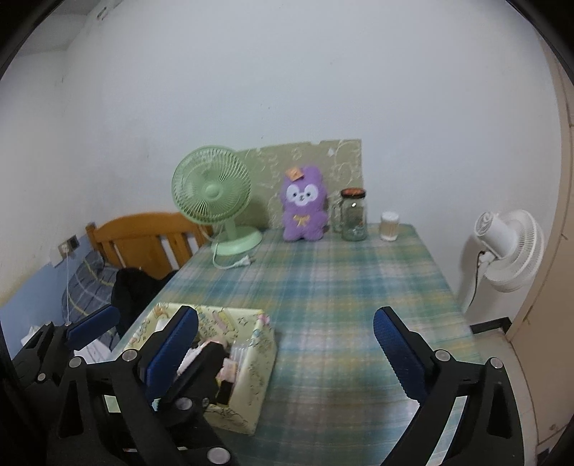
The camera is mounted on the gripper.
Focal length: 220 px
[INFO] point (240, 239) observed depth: 68 centimeters
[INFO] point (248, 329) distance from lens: 30 centimeters
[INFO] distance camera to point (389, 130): 54 centimeters
